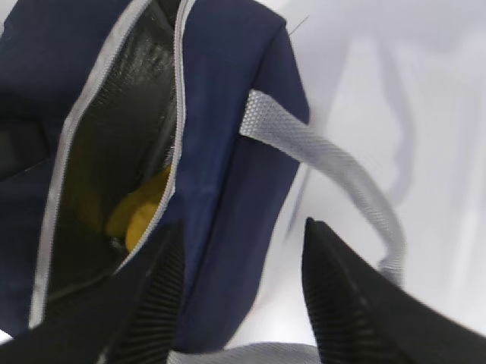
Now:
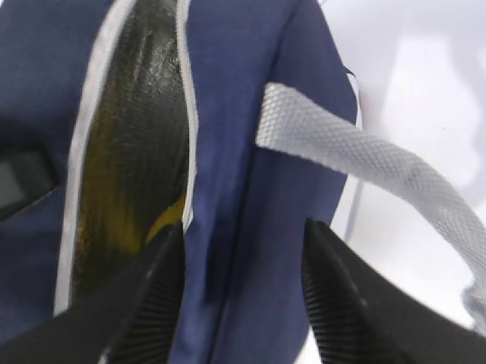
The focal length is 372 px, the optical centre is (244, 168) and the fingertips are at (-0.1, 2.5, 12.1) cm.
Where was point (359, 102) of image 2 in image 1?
[311, 113]
